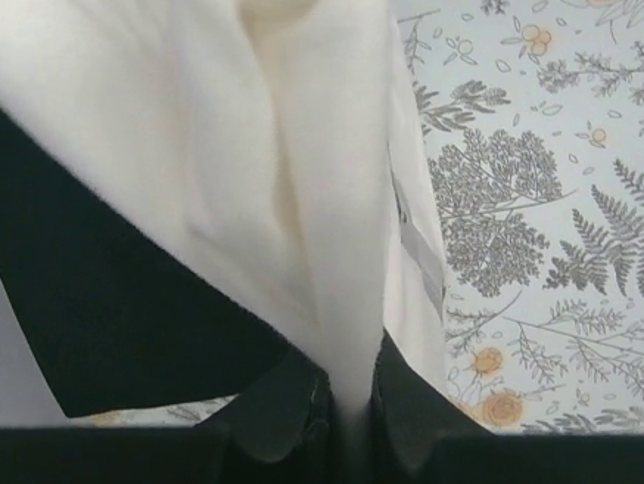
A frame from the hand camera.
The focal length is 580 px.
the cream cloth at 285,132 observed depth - 0.148 m
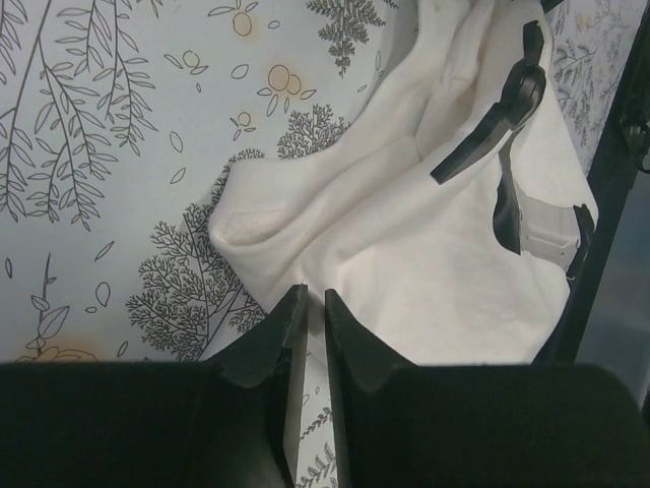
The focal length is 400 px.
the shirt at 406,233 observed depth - 0.175 m
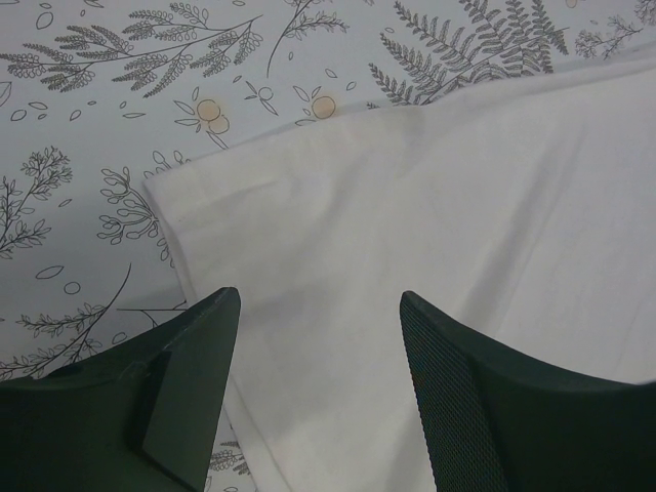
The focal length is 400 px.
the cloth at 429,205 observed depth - 0.226 m
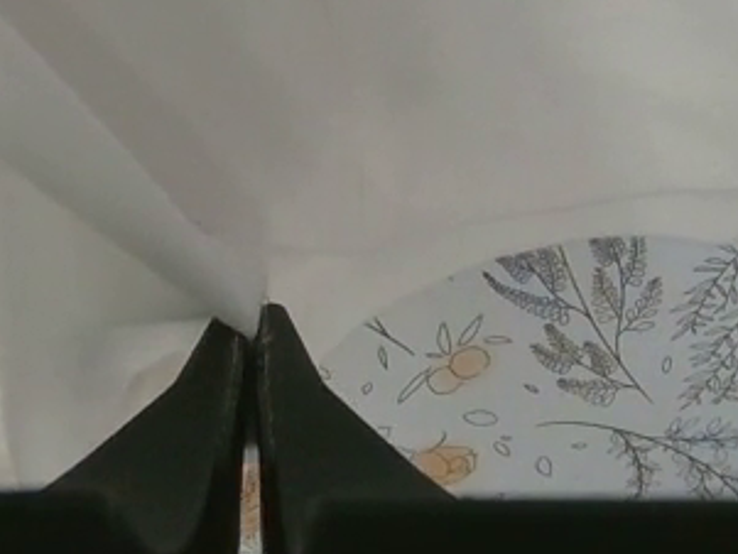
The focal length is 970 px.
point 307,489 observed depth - 0.080 m
